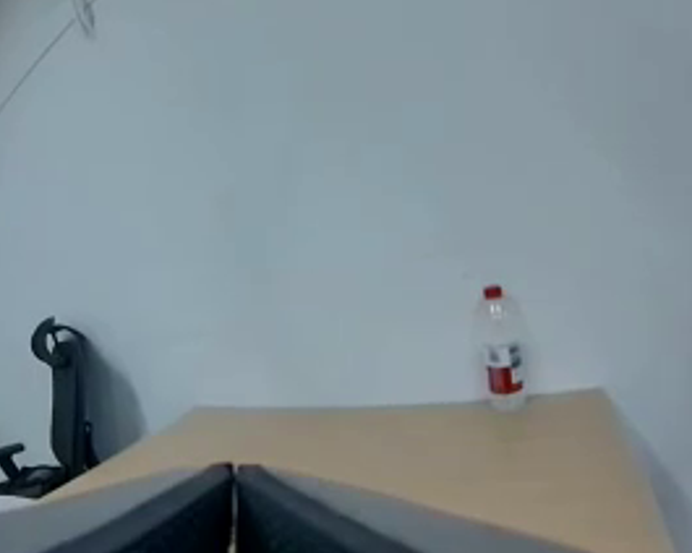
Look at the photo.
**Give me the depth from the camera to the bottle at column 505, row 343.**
71 centimeters

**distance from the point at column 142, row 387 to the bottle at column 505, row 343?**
104 centimeters

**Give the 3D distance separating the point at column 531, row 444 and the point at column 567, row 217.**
39 centimeters

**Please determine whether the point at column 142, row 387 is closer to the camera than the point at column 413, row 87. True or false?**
False

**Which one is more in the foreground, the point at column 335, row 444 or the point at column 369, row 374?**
The point at column 335, row 444

